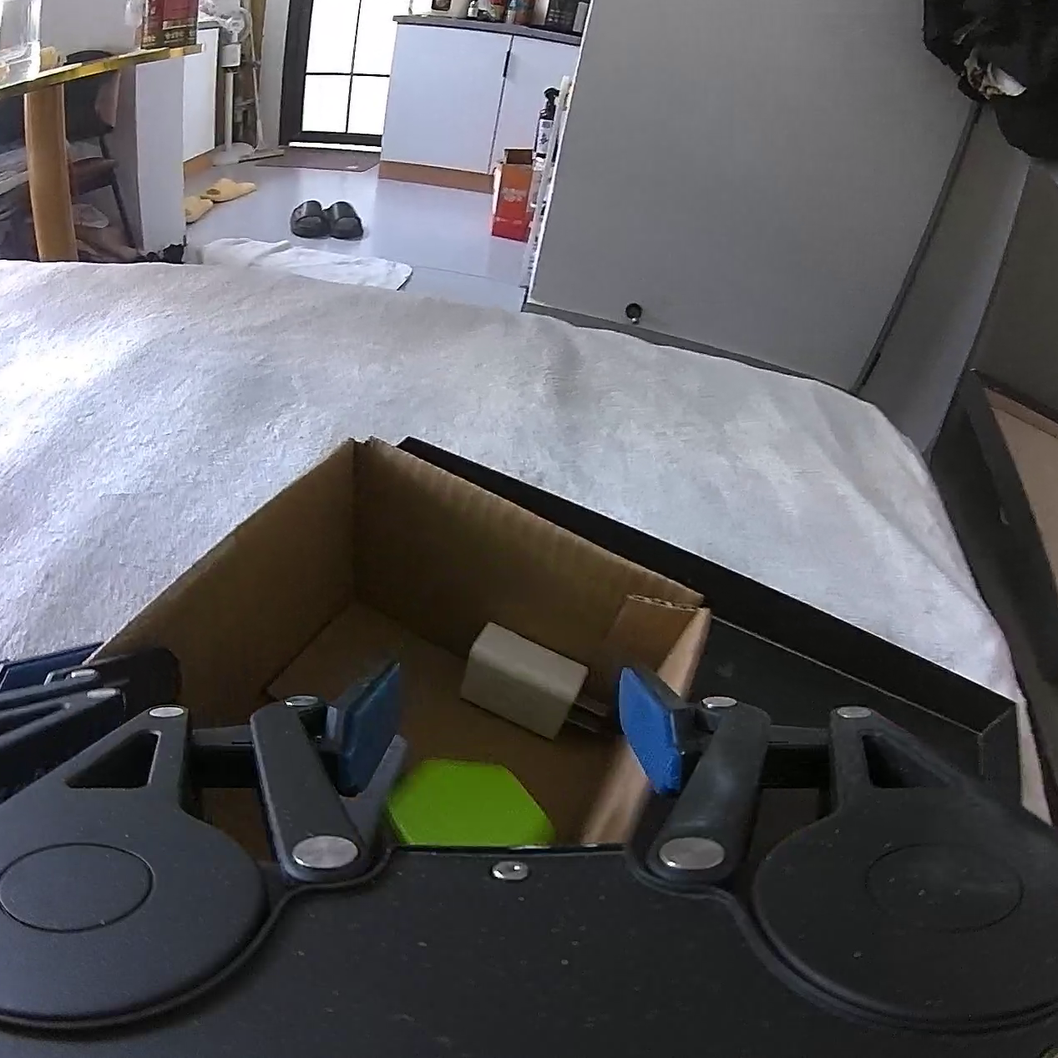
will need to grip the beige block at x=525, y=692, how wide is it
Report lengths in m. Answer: 0.044 m
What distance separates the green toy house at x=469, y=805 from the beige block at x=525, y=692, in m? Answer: 0.061 m
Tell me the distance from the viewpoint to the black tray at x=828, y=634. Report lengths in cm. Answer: 29.7 cm
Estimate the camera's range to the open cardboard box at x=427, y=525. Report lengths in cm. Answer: 22.8 cm
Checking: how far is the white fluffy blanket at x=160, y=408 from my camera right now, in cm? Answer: 37.3 cm
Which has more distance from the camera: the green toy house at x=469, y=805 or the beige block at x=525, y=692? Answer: The beige block
